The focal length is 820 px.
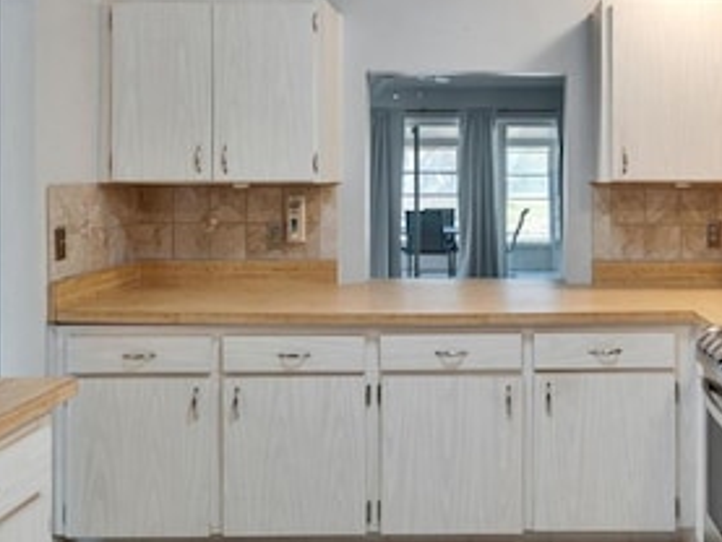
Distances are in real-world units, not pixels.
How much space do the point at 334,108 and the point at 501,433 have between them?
5.01ft

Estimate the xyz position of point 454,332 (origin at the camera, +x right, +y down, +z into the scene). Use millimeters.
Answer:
(344, 212, 2939)

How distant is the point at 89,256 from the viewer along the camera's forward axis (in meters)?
3.42

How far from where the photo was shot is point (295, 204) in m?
3.64

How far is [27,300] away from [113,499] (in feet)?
2.48

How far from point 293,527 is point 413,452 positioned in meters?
0.49

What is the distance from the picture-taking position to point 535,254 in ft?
20.7

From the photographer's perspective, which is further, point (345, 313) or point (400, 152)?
point (400, 152)

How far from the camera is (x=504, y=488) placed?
9.77 ft

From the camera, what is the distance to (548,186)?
600cm

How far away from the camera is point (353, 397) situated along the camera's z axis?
9.88 ft

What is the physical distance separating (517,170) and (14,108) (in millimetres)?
3790

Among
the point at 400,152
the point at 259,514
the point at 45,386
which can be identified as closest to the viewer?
the point at 45,386

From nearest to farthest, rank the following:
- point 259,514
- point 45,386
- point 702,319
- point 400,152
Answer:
point 45,386 → point 702,319 → point 259,514 → point 400,152

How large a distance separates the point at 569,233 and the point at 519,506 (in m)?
1.18

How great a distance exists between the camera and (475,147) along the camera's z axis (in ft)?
19.6

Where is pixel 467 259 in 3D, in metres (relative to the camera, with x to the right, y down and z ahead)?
(0.82, -0.09, 6.12)

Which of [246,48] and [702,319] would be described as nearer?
[702,319]

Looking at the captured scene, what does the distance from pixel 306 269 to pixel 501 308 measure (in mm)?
1030

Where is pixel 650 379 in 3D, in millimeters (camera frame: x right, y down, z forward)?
(1029, 384, 2844)

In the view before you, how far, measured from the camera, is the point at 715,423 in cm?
234

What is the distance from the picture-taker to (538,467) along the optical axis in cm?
295

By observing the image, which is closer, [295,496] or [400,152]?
[295,496]
